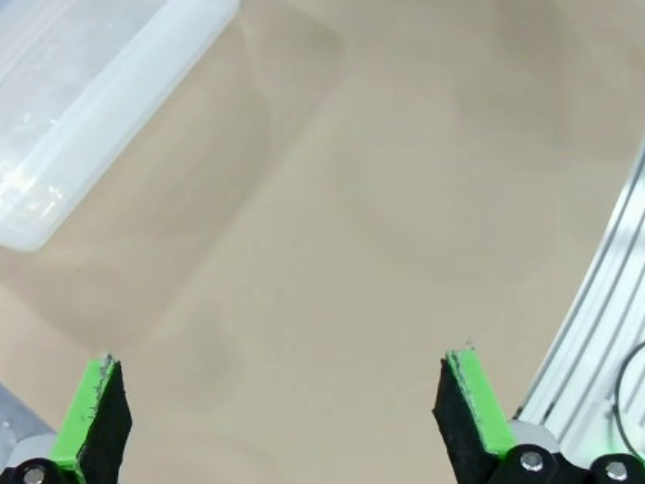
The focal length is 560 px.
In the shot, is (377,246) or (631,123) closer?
(377,246)

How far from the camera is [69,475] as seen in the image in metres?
0.096

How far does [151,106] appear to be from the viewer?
42.4 centimetres

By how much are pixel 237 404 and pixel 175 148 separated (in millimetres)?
208

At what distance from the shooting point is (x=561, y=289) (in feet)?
1.415

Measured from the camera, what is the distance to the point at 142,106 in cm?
40.7

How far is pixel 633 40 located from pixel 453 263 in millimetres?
351

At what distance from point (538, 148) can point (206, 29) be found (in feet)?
0.987

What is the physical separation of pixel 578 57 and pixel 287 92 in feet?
0.972

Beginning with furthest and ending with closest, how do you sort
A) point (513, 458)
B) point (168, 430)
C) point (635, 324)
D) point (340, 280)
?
point (635, 324) > point (340, 280) > point (168, 430) > point (513, 458)

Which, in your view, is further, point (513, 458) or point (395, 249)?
point (395, 249)

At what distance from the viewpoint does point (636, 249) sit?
0.608 metres

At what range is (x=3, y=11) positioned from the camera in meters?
0.420

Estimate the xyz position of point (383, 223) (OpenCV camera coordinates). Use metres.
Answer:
(0.047, -0.014, 0.432)

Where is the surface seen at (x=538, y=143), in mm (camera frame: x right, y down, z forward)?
(193, -88, 467)

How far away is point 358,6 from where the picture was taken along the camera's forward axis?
0.490 meters

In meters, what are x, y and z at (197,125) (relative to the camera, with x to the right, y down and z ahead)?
(-0.102, -0.096, 0.442)

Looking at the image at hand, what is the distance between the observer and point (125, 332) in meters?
0.391

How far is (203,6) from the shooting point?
383 mm

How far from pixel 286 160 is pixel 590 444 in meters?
0.440

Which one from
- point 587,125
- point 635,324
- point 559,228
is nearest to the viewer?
point 559,228

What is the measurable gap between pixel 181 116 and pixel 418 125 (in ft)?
0.647

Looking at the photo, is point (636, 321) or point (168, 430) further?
point (636, 321)
